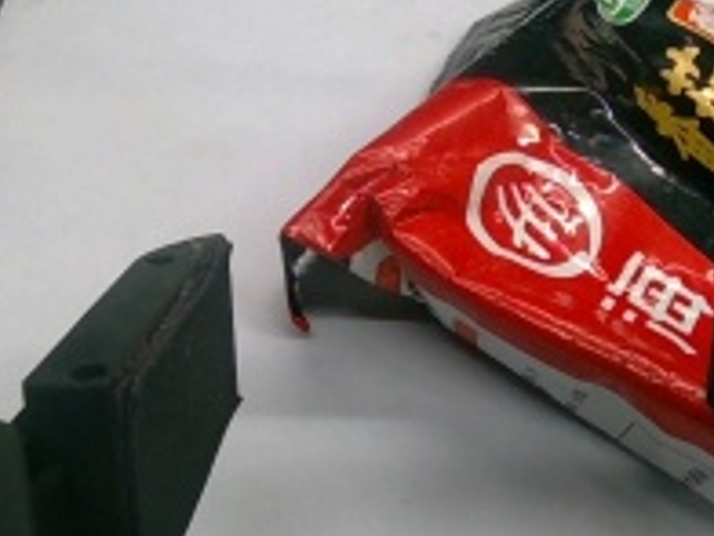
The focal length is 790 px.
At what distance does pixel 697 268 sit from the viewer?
5.56 inches

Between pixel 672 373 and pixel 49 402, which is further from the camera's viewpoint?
pixel 672 373

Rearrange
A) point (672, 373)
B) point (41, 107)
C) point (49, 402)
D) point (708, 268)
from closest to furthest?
point (49, 402), point (672, 373), point (708, 268), point (41, 107)

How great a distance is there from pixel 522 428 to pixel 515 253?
32mm

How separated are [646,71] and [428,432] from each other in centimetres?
9.8

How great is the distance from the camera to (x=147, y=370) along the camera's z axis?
6.9 centimetres

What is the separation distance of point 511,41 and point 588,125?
0.091 ft

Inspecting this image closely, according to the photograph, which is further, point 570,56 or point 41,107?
point 41,107

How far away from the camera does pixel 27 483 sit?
0.196 feet

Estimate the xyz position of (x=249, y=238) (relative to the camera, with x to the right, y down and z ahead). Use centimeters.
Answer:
(-2.2, -0.6, 16.6)

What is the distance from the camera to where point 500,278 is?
12.7 cm

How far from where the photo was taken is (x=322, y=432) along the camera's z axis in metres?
0.136

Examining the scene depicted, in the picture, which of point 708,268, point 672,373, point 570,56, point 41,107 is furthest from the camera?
point 41,107

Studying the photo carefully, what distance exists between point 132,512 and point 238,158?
0.408ft

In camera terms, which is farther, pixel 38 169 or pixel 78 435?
pixel 38 169

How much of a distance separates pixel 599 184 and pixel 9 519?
11.8 cm

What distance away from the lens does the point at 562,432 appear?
140mm

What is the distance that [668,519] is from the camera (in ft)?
0.427

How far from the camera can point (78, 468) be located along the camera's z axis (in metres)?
0.066

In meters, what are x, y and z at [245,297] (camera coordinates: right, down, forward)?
(-0.021, 0.006, 0.155)

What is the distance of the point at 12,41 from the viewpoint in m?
0.206

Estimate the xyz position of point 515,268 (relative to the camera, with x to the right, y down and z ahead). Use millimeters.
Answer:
(26, 0, 130)

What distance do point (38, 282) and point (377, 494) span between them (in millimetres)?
76
